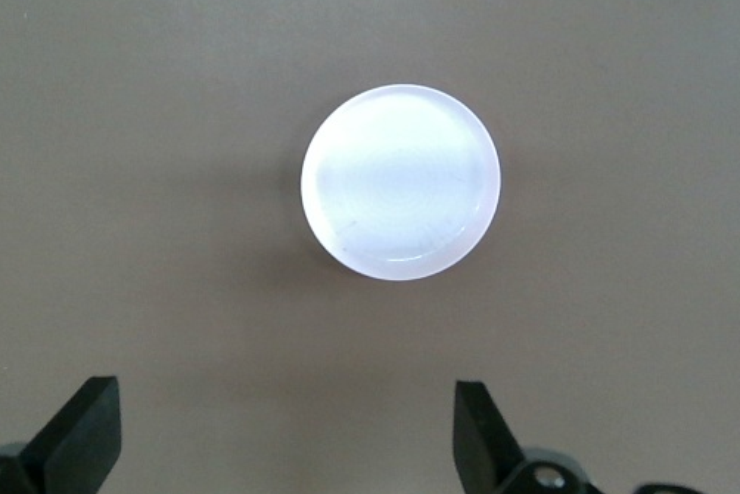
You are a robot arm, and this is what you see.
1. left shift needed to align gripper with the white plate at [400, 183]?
nope
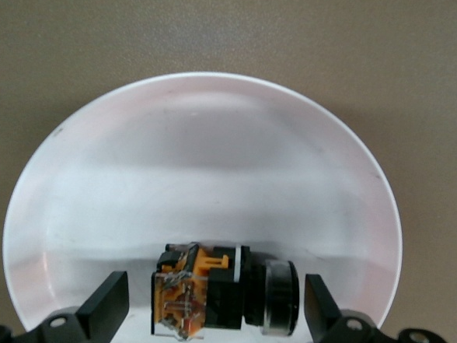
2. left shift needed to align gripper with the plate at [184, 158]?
yep
